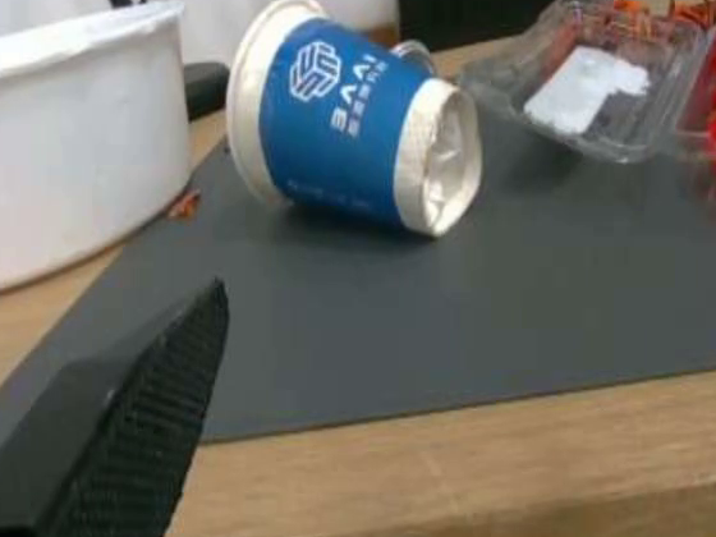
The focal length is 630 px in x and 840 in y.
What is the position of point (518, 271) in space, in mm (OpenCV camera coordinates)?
(69, 1, 262)

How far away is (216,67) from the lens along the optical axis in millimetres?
680

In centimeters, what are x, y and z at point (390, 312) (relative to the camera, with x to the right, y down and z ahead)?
(1.4, 1.4, 25.9)

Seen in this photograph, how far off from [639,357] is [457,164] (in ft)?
0.44

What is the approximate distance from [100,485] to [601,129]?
0.927 feet

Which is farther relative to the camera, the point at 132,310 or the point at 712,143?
the point at 132,310

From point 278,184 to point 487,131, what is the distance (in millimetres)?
154

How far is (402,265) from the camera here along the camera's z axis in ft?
0.95

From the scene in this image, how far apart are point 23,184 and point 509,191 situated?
258 mm

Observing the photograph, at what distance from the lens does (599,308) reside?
22.9 centimetres

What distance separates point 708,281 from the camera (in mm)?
225

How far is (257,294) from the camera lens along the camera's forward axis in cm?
29.9

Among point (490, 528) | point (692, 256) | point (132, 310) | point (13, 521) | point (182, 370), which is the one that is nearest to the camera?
point (13, 521)

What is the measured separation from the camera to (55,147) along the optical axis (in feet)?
1.15

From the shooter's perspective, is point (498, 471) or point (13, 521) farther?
point (498, 471)

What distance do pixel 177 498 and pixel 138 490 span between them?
13mm

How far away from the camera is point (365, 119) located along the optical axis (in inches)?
11.49

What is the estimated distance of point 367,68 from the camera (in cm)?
30.1

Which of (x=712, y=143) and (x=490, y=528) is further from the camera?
(x=712, y=143)

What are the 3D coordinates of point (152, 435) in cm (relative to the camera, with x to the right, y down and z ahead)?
(-3.0, 1.8, 9.7)

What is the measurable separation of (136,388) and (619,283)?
198 millimetres

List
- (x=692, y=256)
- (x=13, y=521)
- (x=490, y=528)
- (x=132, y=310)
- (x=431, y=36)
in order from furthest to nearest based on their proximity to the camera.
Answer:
1. (x=431, y=36)
2. (x=132, y=310)
3. (x=692, y=256)
4. (x=490, y=528)
5. (x=13, y=521)

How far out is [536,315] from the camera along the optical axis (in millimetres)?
235
